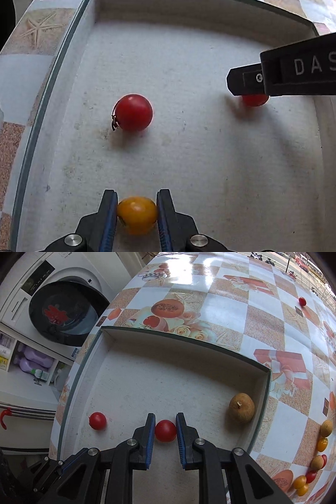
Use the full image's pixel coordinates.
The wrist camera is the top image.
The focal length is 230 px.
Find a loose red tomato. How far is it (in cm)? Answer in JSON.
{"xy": [133, 113], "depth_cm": 13.1}
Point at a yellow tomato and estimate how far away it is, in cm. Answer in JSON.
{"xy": [137, 215], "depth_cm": 11.3}
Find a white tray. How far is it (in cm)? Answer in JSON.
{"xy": [75, 31], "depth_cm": 14.6}
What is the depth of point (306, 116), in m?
0.154
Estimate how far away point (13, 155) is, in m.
0.145
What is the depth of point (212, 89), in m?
0.159
